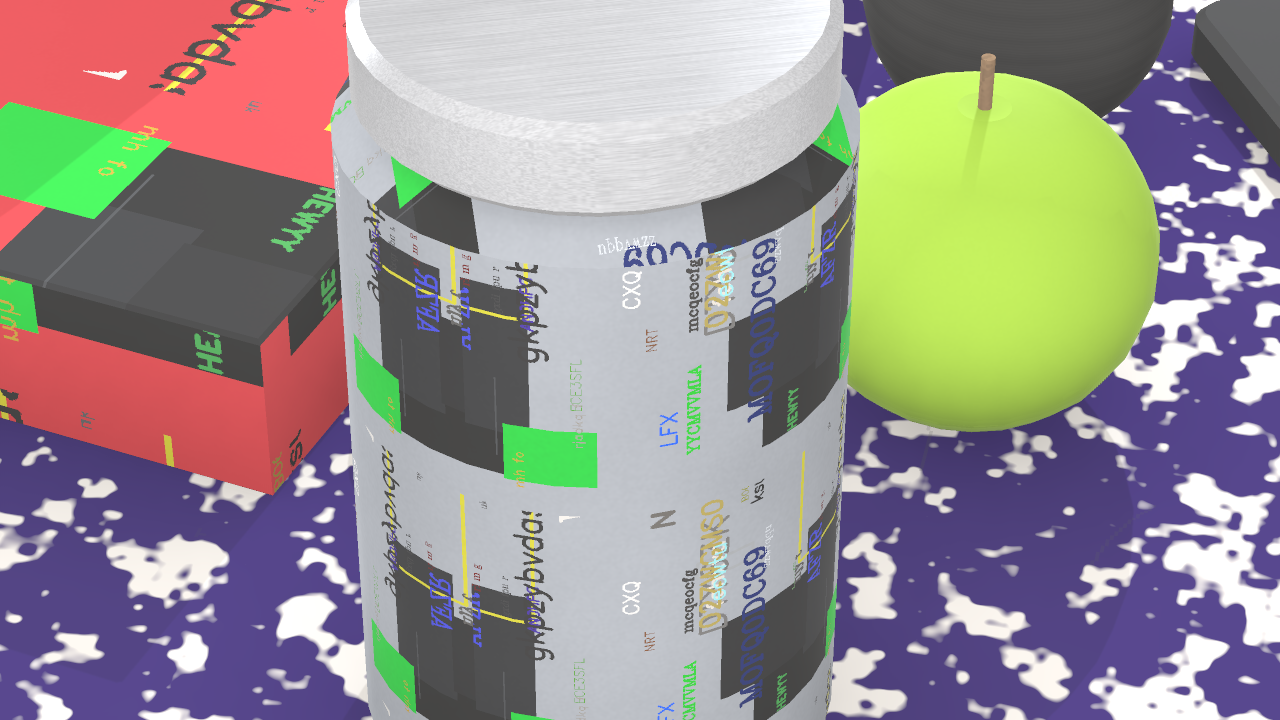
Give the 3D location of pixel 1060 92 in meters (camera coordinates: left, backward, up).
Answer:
(-0.076, -0.577, 0.048)

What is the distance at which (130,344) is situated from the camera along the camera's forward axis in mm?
566

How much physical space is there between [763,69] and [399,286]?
0.060 m

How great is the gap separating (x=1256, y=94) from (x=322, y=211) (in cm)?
20.3

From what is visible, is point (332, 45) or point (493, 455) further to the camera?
point (332, 45)

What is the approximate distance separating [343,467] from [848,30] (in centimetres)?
18.3

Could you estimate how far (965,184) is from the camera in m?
0.552

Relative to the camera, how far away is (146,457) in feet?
1.905

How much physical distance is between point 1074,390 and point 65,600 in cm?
18.0

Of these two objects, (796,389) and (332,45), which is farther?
(332,45)

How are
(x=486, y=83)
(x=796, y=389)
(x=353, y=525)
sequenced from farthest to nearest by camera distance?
(x=353, y=525)
(x=796, y=389)
(x=486, y=83)

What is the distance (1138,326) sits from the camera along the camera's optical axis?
0.570 m

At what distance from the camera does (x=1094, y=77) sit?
63.5 cm

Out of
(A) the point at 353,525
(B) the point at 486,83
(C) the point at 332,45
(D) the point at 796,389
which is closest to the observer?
(B) the point at 486,83

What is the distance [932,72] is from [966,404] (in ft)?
0.328

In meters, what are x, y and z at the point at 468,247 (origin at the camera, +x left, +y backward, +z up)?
(0.023, -0.435, 0.015)

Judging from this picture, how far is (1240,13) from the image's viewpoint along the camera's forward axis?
0.687 m

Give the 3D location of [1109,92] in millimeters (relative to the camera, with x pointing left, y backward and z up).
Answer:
(-94, -642, 54)

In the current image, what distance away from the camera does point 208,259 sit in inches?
22.53

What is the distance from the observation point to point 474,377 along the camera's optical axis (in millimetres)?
448

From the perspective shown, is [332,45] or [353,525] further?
[332,45]

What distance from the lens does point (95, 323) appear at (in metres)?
0.566

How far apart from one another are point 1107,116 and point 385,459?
0.254 meters
